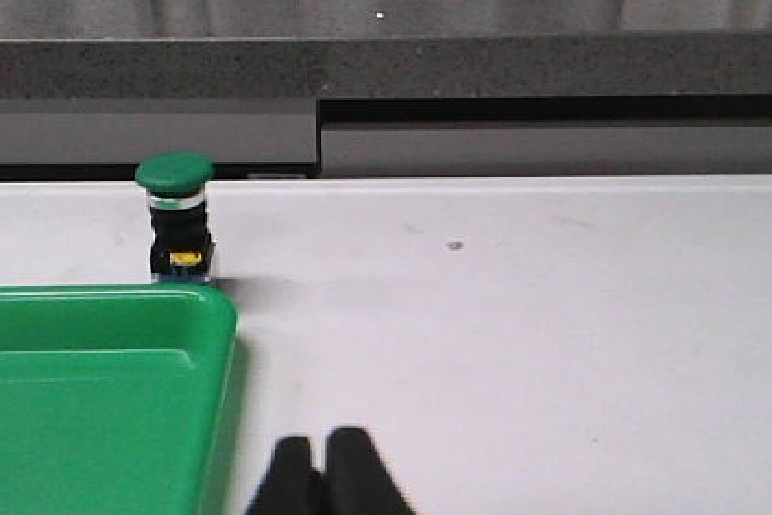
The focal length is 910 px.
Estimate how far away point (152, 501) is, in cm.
35.5
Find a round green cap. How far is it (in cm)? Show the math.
Position in the image: (180, 172)
Endpoints: (137, 173), (213, 173)
Apparent size = 213 - 137 = 76 px
Real size ~ 3.6 cm
Distance from the camera = focal length * real size / apparent size = 910 * 3.6 / 76 = 43.1 cm
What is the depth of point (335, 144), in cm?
60.6
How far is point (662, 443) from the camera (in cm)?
37.5
